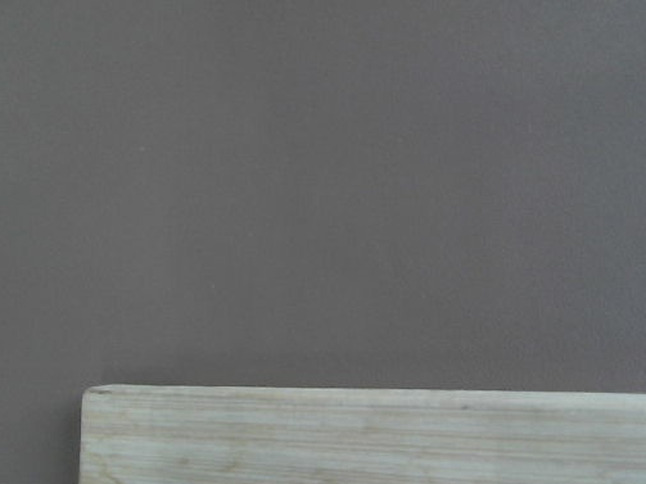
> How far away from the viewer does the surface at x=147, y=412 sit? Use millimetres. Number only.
234
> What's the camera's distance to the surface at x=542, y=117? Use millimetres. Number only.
213
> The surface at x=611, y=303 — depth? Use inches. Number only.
7.7
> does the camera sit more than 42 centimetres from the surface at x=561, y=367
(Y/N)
N
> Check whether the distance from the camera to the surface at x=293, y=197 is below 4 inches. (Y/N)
N
